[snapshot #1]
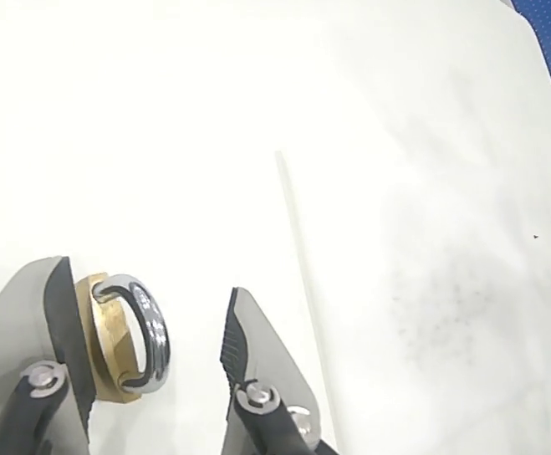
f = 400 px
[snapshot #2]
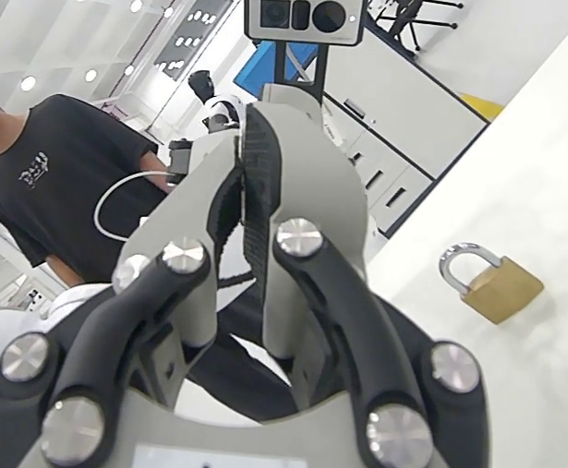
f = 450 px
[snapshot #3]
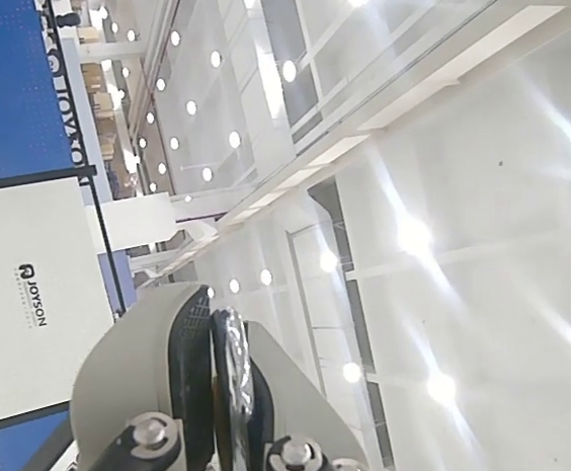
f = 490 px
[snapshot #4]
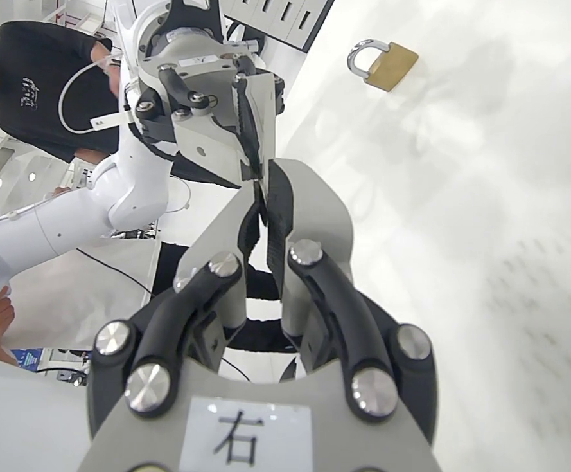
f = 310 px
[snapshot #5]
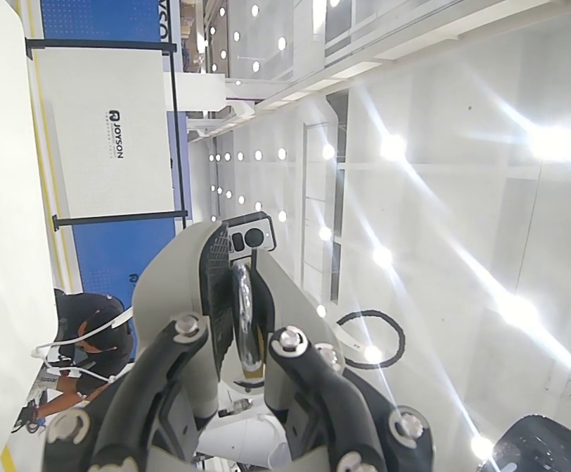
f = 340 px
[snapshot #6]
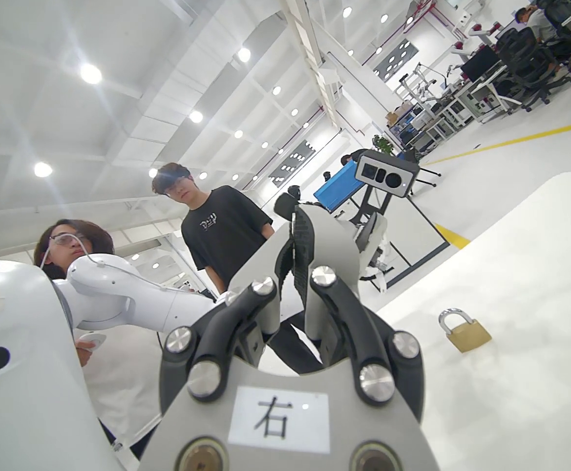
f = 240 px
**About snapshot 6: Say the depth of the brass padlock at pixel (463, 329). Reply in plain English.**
The brass padlock at pixel (463, 329) is at a depth of 30.5 cm.

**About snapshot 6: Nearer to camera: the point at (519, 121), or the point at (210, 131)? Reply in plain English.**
Between the point at (519, 121) and the point at (210, 131), the one closer to the camera is the point at (519, 121).

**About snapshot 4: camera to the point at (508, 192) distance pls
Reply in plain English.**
The point at (508, 192) is at a depth of 20.5 cm.

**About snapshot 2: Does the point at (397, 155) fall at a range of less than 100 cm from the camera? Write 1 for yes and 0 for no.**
0

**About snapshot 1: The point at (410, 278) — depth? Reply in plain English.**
The camera is separated from the point at (410, 278) by 30.0 cm.

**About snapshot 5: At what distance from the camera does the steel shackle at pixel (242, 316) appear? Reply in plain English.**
The camera sees the steel shackle at pixel (242, 316) at a depth of 11.0 cm.

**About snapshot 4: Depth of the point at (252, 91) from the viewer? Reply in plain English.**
The distance between the camera and the point at (252, 91) comes out to 12.5 cm.

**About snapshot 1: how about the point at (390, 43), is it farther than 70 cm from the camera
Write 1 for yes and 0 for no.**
0

